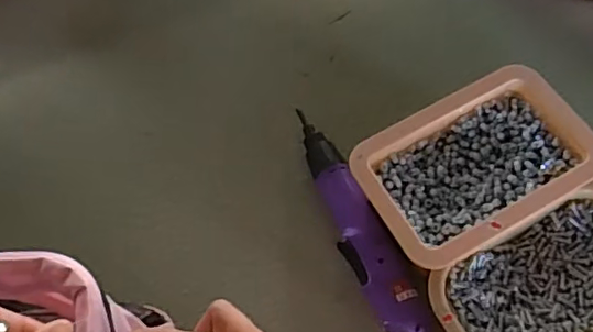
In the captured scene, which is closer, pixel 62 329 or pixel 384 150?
pixel 62 329

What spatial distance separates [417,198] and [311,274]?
138 millimetres

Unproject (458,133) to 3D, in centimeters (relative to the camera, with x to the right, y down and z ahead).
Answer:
(15.8, -3.2, 59.2)

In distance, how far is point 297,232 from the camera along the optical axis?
63.6 centimetres

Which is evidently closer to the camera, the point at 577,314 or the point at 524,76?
the point at 577,314

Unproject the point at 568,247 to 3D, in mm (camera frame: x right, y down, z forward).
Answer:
(247, 75, 551)

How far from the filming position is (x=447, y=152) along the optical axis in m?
0.590

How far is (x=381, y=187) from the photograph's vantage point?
1.797 feet

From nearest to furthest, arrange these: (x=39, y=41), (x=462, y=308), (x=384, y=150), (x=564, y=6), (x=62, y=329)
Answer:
(x=62, y=329) → (x=462, y=308) → (x=384, y=150) → (x=564, y=6) → (x=39, y=41)

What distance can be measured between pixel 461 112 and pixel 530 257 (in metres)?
0.152

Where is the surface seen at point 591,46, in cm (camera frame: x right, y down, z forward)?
(37.0, -15.0, 75.4)

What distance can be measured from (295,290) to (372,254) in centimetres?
9.2

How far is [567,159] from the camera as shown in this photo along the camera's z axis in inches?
21.90

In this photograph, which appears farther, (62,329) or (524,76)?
(524,76)

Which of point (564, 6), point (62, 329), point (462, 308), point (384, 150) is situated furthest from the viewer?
point (564, 6)

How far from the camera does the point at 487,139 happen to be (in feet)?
1.913

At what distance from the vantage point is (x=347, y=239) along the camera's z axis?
58.6cm

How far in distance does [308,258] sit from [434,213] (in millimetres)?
144

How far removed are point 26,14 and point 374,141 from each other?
0.590 meters

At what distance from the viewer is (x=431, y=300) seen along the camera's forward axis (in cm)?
51.4

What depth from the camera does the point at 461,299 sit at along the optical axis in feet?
1.710

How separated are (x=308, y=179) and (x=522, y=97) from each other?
0.231m

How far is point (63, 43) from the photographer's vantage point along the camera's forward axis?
2.995ft
